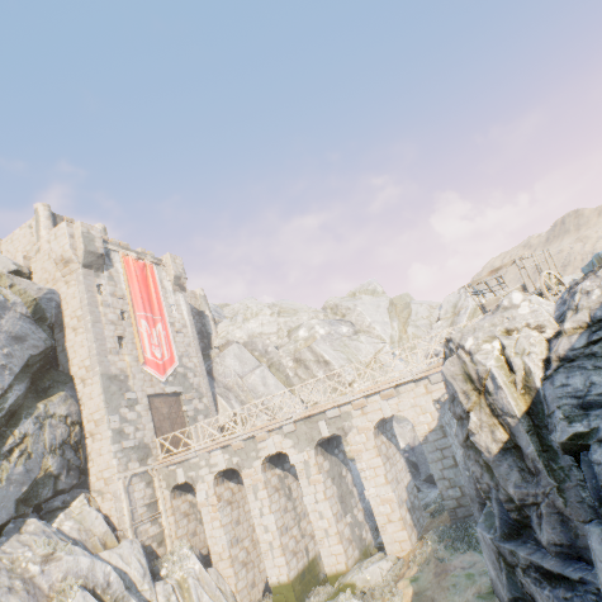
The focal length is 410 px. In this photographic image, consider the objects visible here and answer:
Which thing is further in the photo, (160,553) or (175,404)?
(175,404)

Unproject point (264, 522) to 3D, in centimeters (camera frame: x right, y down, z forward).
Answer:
(-176, 1067, 1922)

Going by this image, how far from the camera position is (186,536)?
71.3 ft

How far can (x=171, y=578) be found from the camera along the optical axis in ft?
61.6

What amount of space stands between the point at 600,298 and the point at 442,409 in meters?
12.3

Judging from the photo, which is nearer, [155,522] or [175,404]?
[155,522]

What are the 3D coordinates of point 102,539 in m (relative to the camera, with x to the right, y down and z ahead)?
(-9.09, 10.93, 18.34)

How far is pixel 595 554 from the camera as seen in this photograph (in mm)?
5276

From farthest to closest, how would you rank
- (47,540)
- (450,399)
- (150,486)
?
(150,486) → (47,540) → (450,399)

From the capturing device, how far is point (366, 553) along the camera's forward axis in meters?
19.4

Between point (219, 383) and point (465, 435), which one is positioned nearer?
point (465, 435)

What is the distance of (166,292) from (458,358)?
81.0 ft

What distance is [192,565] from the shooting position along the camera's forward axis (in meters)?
19.3

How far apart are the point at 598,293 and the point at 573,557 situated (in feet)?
14.7

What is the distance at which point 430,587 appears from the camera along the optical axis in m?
13.0

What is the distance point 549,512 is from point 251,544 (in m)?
18.5

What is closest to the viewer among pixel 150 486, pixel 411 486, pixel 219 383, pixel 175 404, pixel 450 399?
pixel 450 399

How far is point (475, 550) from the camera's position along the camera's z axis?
1391 centimetres

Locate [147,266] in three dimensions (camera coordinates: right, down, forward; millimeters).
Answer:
(-10889, -2349, 28883)

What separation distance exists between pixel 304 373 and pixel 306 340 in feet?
11.6

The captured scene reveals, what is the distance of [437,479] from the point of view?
53.7 feet

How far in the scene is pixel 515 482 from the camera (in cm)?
771

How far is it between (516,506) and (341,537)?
38.3ft
